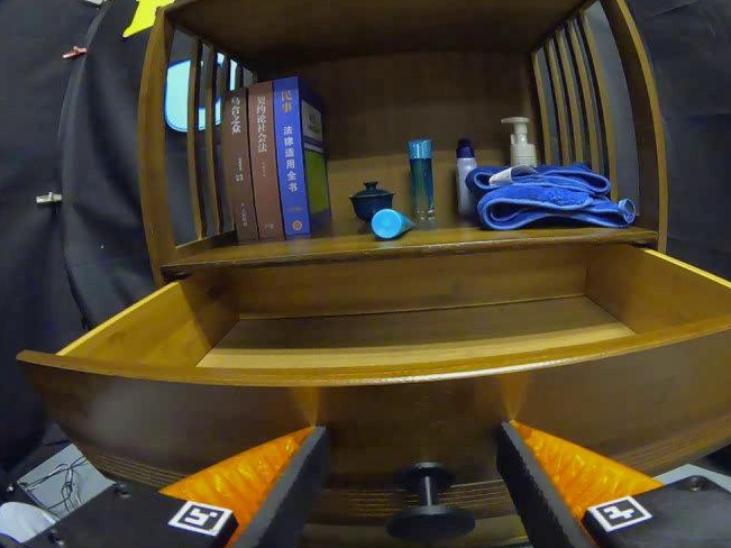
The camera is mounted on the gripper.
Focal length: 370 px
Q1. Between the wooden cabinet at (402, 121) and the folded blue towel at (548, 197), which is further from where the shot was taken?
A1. The wooden cabinet is further.

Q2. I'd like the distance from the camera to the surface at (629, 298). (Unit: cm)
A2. Its depth is about 32.4cm.

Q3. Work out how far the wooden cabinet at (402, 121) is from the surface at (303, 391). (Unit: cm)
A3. Close to 61.1cm.

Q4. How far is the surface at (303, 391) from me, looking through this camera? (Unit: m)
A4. Its depth is about 0.127m.

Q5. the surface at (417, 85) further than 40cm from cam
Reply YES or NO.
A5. YES

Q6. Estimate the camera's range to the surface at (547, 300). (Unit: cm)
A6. Roughly 43.5cm.

